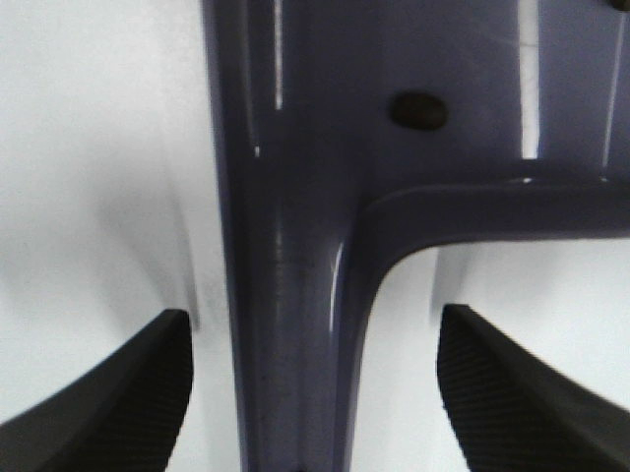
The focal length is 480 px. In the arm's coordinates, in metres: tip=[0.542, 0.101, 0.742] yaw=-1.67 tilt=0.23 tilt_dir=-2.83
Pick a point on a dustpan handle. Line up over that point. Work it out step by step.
Dustpan handle: at (296, 324)
Going straight down, the gripper lands at: (308, 305)
Offset right in the picture ~ -0.003 m
Offset up in the picture ~ -0.006 m
Picture right, in the arm's axes = (cos(yaw), sin(yaw)) = (cos(-1.67), sin(-1.67)) = (-0.099, -0.995)
Picture up, in the arm's axes = (-sin(yaw), cos(yaw)) = (0.995, -0.099)
Move = offset right * picture right + offset up * picture up = -0.003 * (-0.099, -0.995) + (-0.006) * (0.995, -0.099) = (-0.006, 0.004) m
New position = tip + move = (0.542, 0.101) + (-0.006, 0.004) = (0.536, 0.105) m
Distance to move = sqrt((-0.006)**2 + 0.004**2) = 0.007 m
Lined up before the move (within 0.02 m)? 0.007 < 0.02, so yes
